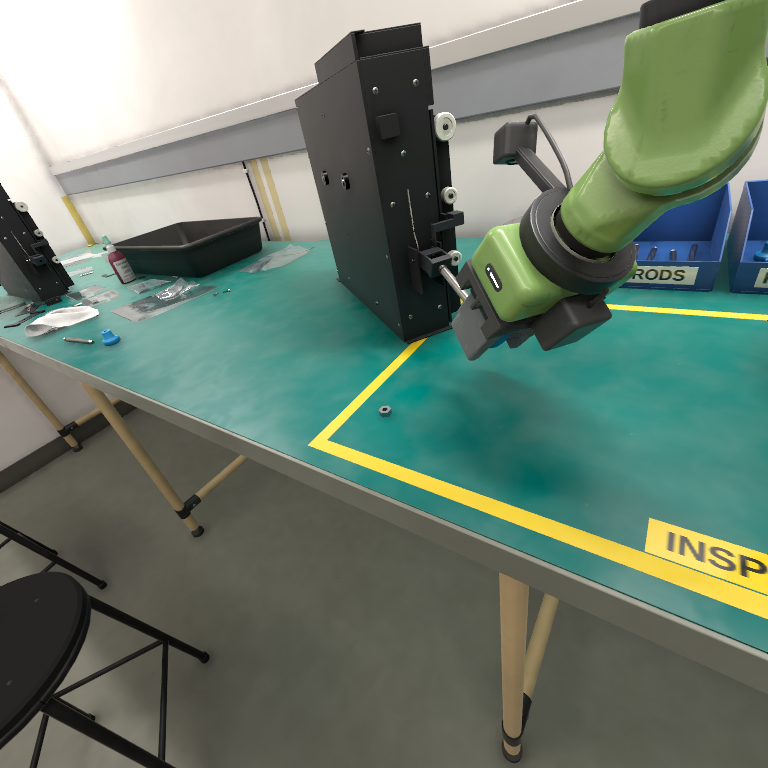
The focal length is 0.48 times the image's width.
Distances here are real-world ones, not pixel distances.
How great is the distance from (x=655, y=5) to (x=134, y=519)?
1651mm

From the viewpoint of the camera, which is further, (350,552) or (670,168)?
(350,552)

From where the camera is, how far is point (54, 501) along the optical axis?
4.905 feet

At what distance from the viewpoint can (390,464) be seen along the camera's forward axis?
30.2 cm

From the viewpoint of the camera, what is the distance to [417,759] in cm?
71.6

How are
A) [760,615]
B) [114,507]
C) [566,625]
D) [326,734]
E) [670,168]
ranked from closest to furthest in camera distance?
1. [670,168]
2. [760,615]
3. [326,734]
4. [566,625]
5. [114,507]

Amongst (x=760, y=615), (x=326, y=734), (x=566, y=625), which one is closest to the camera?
(x=760, y=615)

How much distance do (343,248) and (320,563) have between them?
0.867m

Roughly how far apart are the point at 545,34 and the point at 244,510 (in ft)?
4.450

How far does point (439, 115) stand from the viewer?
1.178ft

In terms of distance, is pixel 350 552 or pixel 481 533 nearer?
pixel 481 533

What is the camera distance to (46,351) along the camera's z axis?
2.174ft

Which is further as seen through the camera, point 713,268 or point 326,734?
point 326,734

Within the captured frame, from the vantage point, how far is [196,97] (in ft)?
3.125

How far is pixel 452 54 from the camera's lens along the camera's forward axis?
24.06 inches

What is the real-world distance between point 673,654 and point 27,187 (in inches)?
96.49

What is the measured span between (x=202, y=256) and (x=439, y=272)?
26.72 inches

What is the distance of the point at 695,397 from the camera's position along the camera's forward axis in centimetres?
30.3

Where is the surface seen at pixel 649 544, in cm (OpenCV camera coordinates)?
(14.8, 8.9, 21.7)

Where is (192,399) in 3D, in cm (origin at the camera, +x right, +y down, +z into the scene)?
(-21.7, 1.8, 44.0)

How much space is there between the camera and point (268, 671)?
880 millimetres

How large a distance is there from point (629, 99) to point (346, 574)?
1.094 m

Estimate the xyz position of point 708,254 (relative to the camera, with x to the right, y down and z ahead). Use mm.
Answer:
(418, -167, 500)
